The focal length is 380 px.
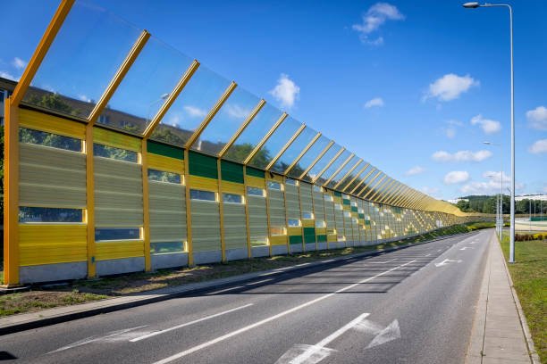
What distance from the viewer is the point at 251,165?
74.6ft

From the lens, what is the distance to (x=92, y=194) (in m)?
12.8

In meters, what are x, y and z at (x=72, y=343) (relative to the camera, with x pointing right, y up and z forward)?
(-3.34, -2.69, 6.38)

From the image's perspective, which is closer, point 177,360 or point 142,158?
point 177,360

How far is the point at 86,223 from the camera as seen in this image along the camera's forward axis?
1251 cm

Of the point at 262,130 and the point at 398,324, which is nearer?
the point at 398,324

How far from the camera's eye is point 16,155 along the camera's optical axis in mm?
10852

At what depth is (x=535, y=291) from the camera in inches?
432

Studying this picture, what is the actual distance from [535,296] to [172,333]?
9.34m

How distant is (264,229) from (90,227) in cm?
1199

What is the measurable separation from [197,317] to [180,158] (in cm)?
1024

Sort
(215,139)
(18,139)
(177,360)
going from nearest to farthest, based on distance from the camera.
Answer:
(177,360) → (18,139) → (215,139)

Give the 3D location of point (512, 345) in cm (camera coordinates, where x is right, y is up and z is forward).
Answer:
(376, -258, 602)

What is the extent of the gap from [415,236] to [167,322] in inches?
2768

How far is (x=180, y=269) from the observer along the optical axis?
15.9 m

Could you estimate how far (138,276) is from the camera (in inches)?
534

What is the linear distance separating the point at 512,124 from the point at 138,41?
63.4 feet

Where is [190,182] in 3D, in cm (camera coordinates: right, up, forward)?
(-383, -2, 1772)

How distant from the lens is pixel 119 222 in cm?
1372

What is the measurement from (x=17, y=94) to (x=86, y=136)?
2524 millimetres

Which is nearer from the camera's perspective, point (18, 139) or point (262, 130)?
point (18, 139)

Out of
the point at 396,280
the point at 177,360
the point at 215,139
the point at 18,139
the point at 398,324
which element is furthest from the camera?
the point at 215,139

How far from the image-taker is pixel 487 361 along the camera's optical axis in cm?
532
